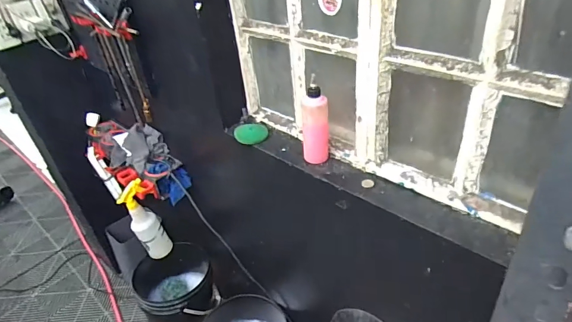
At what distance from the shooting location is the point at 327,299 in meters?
1.230

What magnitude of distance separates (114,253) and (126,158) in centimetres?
84.6

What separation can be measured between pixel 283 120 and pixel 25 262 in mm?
1901

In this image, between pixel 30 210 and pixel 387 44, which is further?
pixel 30 210

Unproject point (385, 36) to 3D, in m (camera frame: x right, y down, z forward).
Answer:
(0.158, -0.199, 0.611)

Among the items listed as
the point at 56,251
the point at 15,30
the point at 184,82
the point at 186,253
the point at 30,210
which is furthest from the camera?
the point at 30,210

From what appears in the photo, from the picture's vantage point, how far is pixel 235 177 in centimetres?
119.7

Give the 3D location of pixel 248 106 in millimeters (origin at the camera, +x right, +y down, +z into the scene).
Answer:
(-96, -140, 974)

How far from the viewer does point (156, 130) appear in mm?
1234

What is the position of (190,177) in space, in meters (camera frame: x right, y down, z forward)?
(-0.316, 0.056, 1.264)

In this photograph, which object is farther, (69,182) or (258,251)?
(69,182)

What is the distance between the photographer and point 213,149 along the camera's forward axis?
3.748ft

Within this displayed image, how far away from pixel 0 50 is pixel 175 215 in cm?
79.0

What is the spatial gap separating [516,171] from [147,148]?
1.059 m

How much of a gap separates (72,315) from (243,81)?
5.294 feet

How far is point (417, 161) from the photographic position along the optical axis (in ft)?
2.594

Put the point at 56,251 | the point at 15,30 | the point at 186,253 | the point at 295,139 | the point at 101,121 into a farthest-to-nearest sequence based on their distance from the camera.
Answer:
the point at 56,251 > the point at 186,253 > the point at 101,121 > the point at 15,30 > the point at 295,139

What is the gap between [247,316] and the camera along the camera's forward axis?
146.1cm

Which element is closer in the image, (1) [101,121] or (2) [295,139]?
(2) [295,139]

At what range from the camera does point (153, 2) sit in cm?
87.0

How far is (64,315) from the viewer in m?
1.856

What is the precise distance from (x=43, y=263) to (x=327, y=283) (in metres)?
1.670

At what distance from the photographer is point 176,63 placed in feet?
3.138
